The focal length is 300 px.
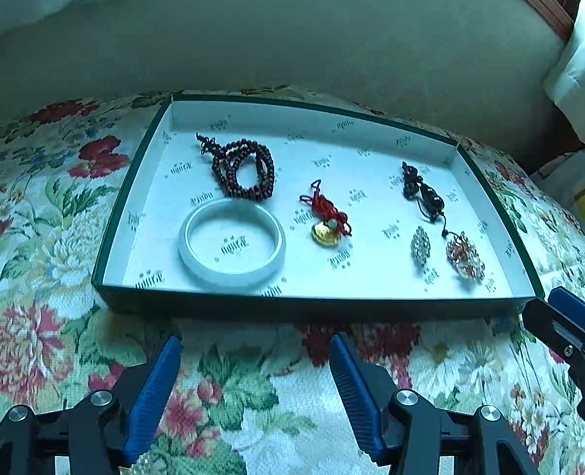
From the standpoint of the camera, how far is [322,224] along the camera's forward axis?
0.215 meters

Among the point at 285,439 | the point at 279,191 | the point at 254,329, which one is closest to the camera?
the point at 285,439

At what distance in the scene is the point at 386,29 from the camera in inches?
15.44

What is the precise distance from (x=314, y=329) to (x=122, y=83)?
45.7cm

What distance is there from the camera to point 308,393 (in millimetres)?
147

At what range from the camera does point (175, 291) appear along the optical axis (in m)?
0.129

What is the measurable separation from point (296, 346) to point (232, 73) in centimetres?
42.3

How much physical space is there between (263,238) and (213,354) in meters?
0.085

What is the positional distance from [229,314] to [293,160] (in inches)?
6.42

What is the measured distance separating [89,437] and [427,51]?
613 mm

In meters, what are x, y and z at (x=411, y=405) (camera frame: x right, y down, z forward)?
(0.035, 0.046, 0.071)

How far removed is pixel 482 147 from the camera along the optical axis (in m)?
0.491

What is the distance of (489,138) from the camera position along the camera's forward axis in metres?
0.579

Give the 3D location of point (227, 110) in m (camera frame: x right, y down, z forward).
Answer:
(-0.060, -0.125, 0.272)

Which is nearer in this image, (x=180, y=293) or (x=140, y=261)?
(x=180, y=293)

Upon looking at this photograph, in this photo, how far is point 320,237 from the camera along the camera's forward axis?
8.25 inches

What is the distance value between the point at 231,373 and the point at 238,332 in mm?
24

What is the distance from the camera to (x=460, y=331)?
192 millimetres

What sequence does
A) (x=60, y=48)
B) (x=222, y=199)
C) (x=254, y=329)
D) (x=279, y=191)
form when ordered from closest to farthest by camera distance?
(x=254, y=329), (x=222, y=199), (x=279, y=191), (x=60, y=48)

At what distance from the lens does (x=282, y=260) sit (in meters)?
0.196

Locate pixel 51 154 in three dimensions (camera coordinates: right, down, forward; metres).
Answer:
(-0.262, -0.101, 0.247)

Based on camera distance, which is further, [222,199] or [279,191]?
[279,191]

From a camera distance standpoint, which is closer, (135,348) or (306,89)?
(135,348)
